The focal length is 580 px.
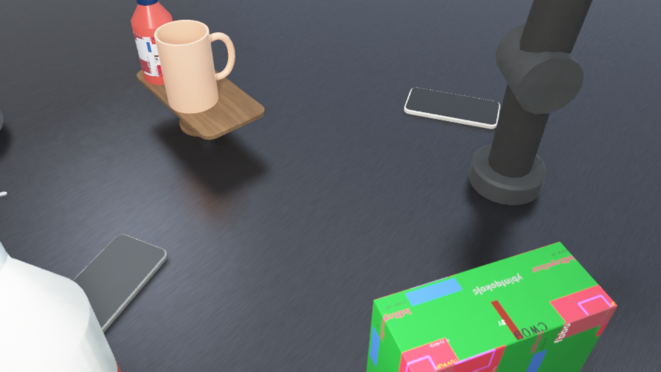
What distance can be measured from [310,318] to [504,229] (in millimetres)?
287

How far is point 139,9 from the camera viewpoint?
82.6 centimetres

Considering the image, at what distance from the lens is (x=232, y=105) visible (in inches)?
33.54

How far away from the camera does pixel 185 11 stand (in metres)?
1.212

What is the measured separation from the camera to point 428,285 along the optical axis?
0.413m

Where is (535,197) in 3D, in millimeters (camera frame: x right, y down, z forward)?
(281, 16, 792)

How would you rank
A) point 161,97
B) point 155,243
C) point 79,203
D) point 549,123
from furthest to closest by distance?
point 549,123 > point 161,97 > point 79,203 > point 155,243

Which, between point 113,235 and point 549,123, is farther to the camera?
point 549,123

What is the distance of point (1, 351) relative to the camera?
1.095 feet

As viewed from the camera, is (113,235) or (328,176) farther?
(328,176)

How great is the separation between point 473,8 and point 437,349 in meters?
1.018

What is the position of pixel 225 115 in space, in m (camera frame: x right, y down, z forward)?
(-0.152, -0.102, 0.834)

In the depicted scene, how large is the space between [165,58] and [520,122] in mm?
475

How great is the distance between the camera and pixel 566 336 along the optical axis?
0.404 metres

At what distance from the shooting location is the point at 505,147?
0.756m

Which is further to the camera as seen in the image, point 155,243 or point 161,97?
point 161,97

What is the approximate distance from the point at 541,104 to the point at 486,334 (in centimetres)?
38.9

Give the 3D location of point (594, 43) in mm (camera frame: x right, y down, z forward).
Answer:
(517, -280, 1130)

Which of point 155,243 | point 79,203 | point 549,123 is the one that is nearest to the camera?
point 155,243

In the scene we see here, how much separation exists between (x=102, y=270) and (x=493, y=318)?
486 millimetres

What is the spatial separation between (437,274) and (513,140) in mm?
201

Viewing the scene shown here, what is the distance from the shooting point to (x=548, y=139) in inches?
35.51

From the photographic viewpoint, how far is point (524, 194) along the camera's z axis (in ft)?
2.541
